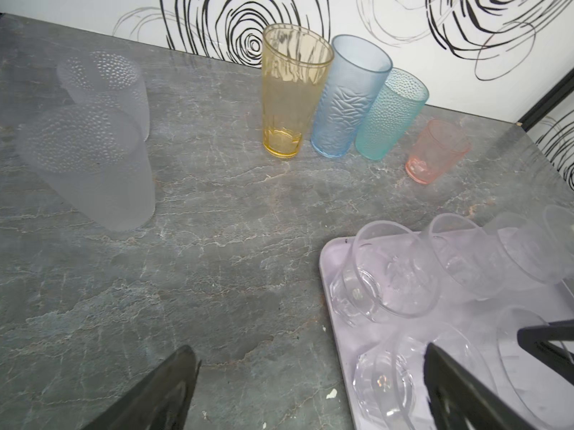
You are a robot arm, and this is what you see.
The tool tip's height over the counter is 160 millimeters.
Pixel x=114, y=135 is 69 millimeters above the counter.
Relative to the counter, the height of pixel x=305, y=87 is 113 millimeters.
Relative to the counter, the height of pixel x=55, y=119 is 90 millimeters.
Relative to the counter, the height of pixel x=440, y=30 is 122 millimeters.
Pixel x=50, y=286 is 0 millimeters above the counter.
